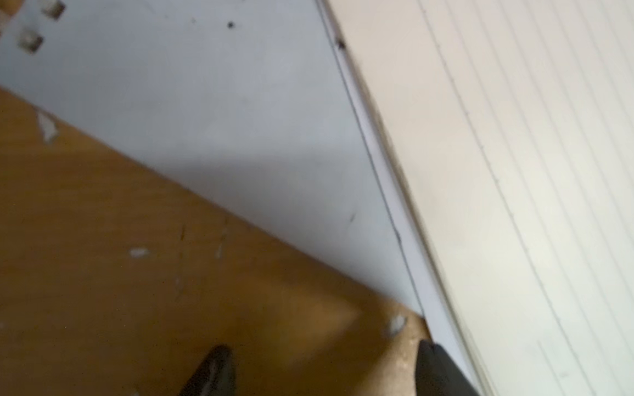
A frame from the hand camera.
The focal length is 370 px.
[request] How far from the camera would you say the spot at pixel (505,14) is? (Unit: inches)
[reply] Close to 4.2 inches.
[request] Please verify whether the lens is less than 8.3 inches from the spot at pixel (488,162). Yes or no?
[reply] yes
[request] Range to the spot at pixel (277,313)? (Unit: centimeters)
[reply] It's roughly 9.9 centimeters from the lens.
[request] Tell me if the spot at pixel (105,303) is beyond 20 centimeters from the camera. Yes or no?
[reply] no
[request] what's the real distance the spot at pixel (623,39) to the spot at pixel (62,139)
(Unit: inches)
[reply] I get 6.4 inches.
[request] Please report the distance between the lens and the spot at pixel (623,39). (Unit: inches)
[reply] I'd estimate 4.4 inches.
